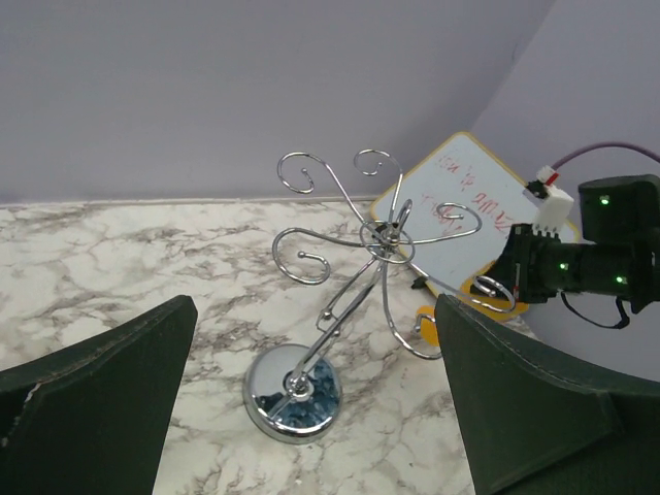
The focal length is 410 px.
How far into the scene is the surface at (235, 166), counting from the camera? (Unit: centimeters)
I'd estimate 79 cm.
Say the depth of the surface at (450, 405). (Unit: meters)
It's 0.68 m away.
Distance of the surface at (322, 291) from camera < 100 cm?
yes
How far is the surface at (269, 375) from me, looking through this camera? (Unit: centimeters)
57 cm from the camera.
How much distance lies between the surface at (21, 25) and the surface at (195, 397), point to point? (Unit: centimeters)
Roughly 51 cm.
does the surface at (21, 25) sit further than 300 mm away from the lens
yes
